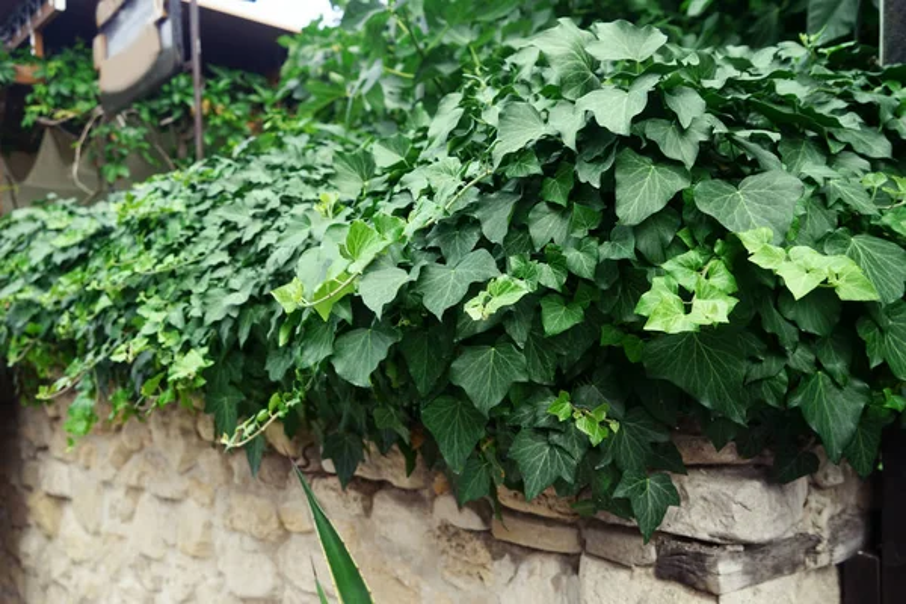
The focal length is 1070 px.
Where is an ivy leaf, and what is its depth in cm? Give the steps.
Pixel: (702, 369)
Endpoints: (653, 340), (746, 397)
Size in pixels = √((746 - 653)² + (397 - 340)²) = 109 px
Actual size ≈ 11.2 cm
Distance from the camera = focal length × actual size / size in pixels = 1070 × 11.2 / 109 = 109.9 cm
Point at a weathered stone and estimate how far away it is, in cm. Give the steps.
Pixel: (731, 562)
Endpoints: (656, 568), (813, 553)
Size in pixels = √((813 - 656)² + (568 - 553)²) = 158 px
Actual size ≈ 17.7 cm
Distance from the camera = focal length × actual size / size in pixels = 1070 × 17.7 / 158 = 119.9 cm
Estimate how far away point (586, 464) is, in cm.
117.0
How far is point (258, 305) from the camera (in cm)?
149.7
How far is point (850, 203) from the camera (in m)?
1.136
